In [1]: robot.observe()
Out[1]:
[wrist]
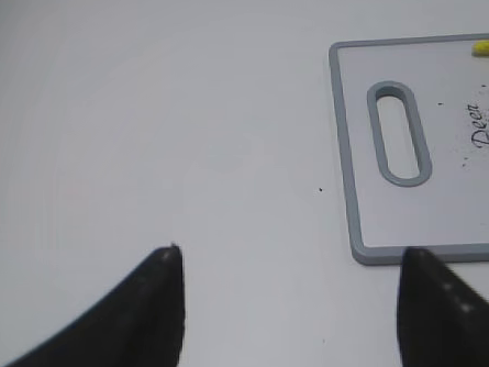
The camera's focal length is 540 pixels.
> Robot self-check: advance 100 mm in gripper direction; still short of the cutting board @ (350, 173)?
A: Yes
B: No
A
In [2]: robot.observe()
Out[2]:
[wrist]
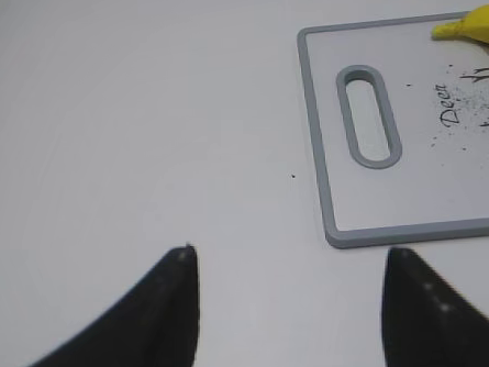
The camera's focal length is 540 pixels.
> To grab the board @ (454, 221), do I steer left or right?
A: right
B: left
A
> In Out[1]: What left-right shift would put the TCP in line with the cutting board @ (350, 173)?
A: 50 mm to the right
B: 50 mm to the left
A
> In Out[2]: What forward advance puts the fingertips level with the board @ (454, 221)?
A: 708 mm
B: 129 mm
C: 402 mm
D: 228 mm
D
